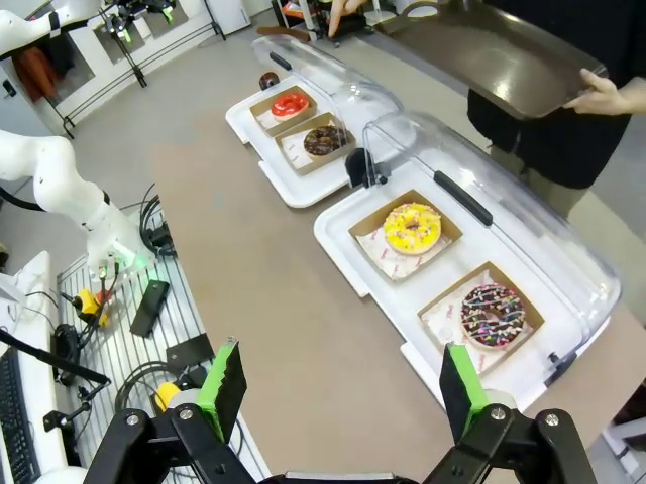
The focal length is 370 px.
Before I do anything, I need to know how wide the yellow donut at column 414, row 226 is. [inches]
About 3.6 in across.

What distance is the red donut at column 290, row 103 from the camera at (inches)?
I'd estimate 33.4 in.

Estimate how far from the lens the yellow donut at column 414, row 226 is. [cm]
Approximately 59.5 cm.

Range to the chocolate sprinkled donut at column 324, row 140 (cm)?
75.6 cm from the camera.

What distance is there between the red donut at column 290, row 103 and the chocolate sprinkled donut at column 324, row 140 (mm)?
It's about 179 mm.

